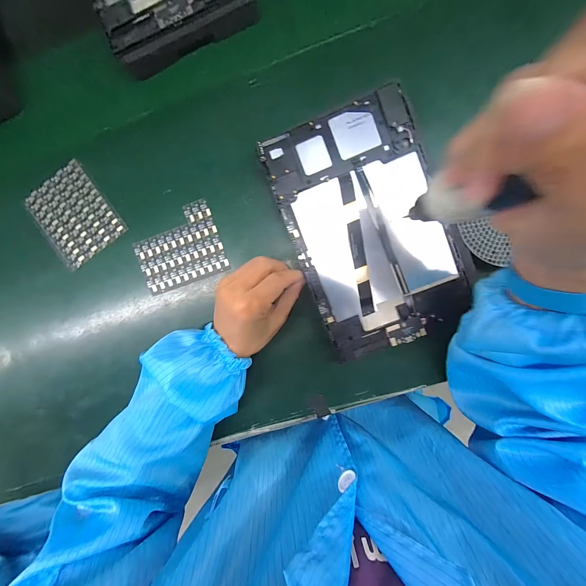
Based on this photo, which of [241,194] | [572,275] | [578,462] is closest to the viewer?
[572,275]

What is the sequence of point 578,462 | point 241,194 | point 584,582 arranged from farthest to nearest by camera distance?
point 241,194
point 578,462
point 584,582

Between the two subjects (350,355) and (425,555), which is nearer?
(425,555)

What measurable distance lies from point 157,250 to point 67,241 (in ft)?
0.347

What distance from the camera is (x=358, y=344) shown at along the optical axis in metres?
0.257

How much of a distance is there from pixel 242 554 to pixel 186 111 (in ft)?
1.419

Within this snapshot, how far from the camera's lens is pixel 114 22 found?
250mm

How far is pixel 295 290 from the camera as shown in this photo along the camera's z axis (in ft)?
0.842

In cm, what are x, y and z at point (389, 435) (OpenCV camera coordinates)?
(11.5, 16.8, 29.2)

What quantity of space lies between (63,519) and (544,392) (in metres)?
0.415

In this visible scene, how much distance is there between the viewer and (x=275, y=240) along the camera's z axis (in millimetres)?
271

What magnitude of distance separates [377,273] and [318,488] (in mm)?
211

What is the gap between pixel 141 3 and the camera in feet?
0.814

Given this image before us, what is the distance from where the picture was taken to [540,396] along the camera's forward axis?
18.4 cm

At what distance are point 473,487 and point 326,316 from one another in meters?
0.192

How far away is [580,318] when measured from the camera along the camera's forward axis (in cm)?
14.2

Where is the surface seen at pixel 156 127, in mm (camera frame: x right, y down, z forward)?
(-157, -190, 283)

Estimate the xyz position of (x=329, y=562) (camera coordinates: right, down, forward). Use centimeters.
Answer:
(2.3, 17.3, 15.8)

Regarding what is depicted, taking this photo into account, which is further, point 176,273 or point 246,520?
point 176,273

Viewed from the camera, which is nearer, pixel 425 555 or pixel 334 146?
pixel 425 555

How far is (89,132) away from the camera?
279mm

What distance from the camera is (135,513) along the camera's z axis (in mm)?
216

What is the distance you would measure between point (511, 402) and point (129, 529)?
1.092 ft
